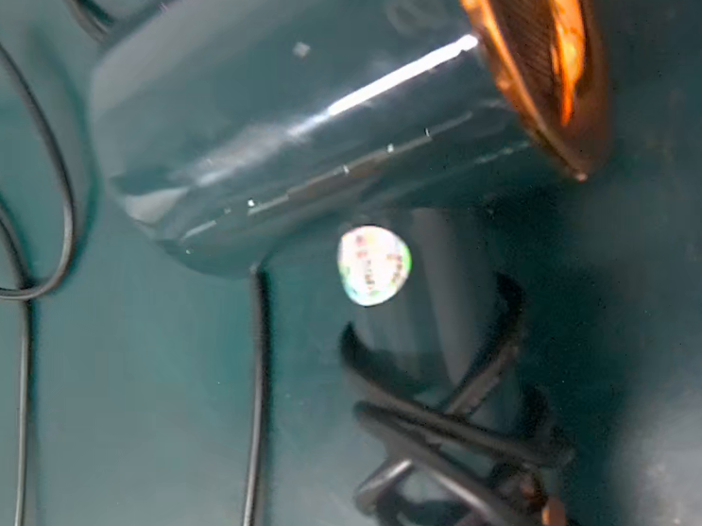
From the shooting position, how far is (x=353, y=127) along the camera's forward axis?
0.121 metres

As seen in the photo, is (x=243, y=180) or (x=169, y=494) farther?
(x=169, y=494)

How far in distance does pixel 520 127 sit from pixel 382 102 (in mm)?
25

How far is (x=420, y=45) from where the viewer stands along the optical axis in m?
0.108

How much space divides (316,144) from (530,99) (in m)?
0.041

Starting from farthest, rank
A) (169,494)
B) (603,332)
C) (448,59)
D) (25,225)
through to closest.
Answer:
(25,225), (169,494), (603,332), (448,59)

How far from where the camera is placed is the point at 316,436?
226mm

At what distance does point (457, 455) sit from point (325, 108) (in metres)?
0.071

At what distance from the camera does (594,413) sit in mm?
171

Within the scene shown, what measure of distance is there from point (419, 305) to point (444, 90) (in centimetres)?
4.4

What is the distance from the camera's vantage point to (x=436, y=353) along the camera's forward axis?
134 millimetres

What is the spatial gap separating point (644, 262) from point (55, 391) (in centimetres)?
28.0

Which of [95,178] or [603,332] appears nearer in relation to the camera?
[603,332]

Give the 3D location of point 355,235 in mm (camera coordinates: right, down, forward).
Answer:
(2, -6, 143)

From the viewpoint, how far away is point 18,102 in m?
0.316

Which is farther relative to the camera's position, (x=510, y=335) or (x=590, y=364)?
(x=590, y=364)

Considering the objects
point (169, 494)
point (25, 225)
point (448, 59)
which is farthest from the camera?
point (25, 225)

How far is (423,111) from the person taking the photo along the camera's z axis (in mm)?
114

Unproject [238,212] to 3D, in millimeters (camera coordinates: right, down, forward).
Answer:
(-25, -11, 146)

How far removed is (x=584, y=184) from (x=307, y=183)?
79 mm

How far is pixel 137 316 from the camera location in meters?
0.277

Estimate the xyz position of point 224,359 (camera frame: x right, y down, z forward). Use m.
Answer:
(-0.049, 0.035, 0.249)

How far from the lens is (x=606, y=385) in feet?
0.553
